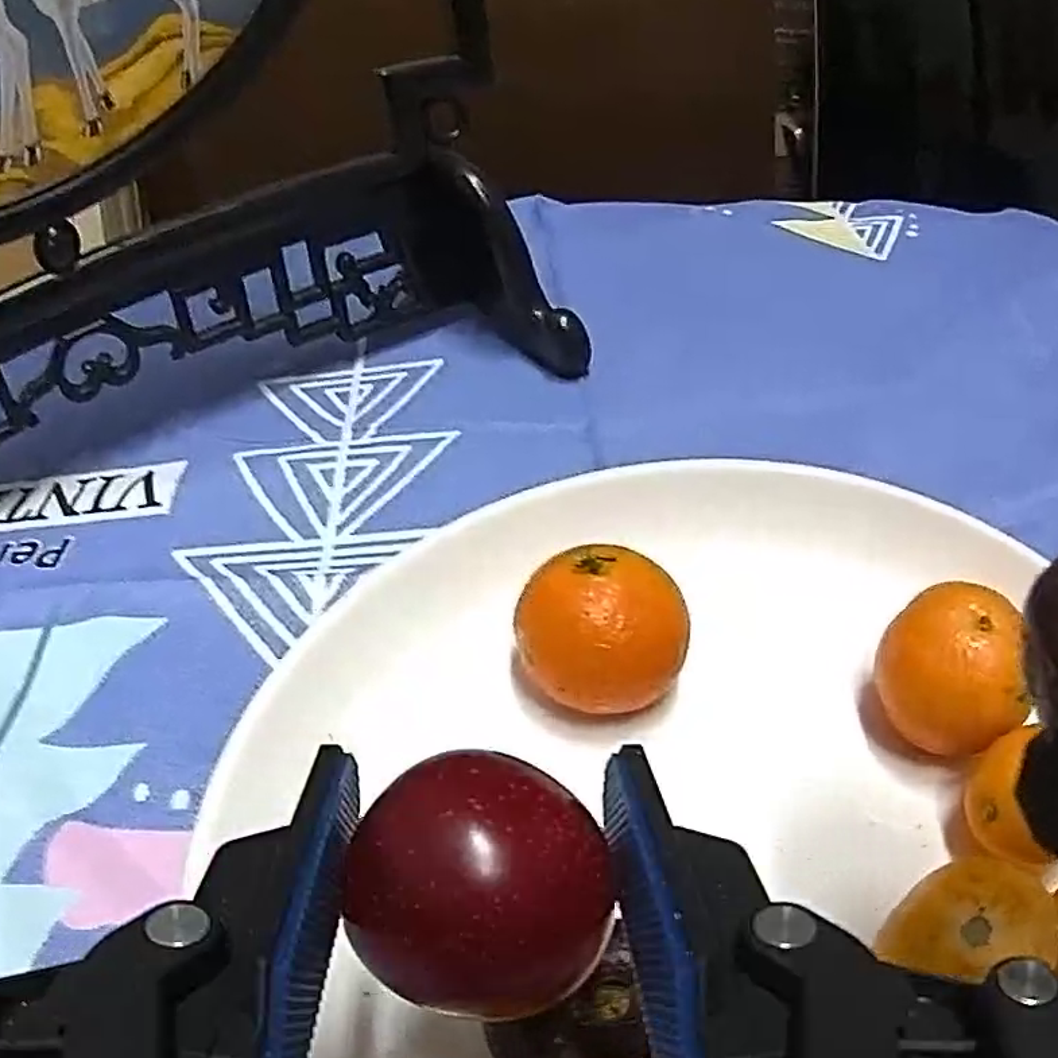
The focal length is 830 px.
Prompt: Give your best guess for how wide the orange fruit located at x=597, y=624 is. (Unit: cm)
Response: approx. 4.4cm

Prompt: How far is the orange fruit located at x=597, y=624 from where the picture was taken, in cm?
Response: approx. 19.8cm

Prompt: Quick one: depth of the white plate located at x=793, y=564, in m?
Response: approx. 0.236m

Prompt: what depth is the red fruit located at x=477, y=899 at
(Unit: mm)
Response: approx. 97mm

